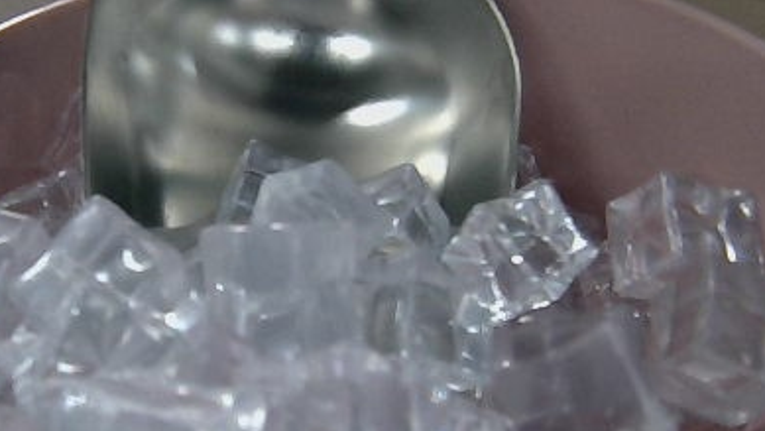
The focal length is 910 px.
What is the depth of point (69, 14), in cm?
22.4
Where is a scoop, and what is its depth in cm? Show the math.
Position in the image: (286, 16)
Endpoints: (92, 23), (497, 9)
Apparent span = sqrt((497 - 92)^2 + (23 - 9)^2) = 405 px
Actual span: about 9.6 cm
Depth = focal length * actual span / apparent span = 910 * 9.6 / 405 = 21.6 cm
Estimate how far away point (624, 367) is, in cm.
15.9
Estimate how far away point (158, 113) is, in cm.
21.5
